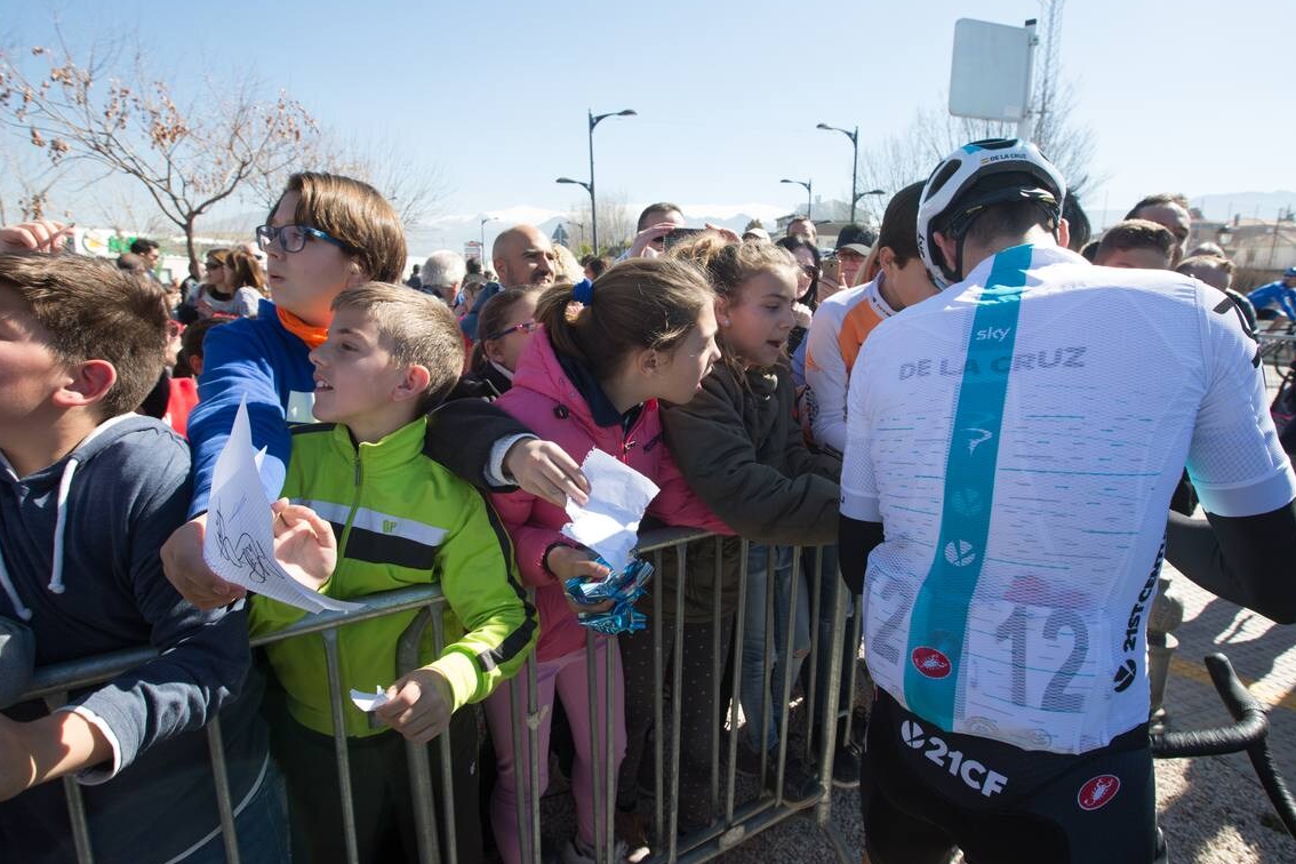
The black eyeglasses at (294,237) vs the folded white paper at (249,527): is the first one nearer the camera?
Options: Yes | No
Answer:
No
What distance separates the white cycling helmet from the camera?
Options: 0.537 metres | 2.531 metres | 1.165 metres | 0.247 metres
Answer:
1.165 metres
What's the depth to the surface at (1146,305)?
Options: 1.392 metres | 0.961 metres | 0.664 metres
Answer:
0.961 metres
